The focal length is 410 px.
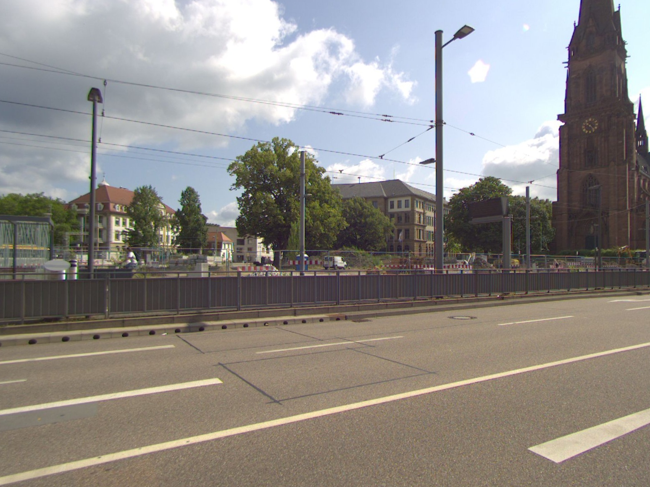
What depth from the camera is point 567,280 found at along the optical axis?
56.9 ft

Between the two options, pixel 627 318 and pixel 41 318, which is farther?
pixel 627 318

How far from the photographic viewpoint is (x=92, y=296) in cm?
873

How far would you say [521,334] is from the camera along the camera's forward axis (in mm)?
7646

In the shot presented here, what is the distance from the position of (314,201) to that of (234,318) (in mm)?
58895

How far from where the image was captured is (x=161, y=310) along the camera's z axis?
9680mm

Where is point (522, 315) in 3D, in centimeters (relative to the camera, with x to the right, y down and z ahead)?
(511, 178, 1050)

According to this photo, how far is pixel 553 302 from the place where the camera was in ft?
44.9

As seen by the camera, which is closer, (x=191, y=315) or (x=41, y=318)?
(x=41, y=318)

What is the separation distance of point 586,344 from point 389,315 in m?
5.21

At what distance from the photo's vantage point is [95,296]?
875 centimetres

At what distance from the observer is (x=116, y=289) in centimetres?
893

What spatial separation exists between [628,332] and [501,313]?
10.9ft

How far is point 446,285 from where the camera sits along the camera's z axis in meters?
13.7

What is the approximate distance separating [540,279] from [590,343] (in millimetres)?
10616

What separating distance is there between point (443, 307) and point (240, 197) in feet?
192

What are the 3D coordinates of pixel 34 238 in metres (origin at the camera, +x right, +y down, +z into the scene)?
(-11.79, -0.19, 17.17)

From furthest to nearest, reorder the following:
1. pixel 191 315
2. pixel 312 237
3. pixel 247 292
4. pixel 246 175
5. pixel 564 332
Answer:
pixel 312 237
pixel 246 175
pixel 247 292
pixel 191 315
pixel 564 332

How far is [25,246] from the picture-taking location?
17.1 metres

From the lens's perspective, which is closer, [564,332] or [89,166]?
[564,332]

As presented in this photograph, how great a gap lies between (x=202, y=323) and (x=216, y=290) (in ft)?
3.24

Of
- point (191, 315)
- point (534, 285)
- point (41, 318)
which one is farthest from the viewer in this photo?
point (534, 285)

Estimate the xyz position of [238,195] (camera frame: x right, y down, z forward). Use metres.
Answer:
(-14.11, -7.59, 68.19)
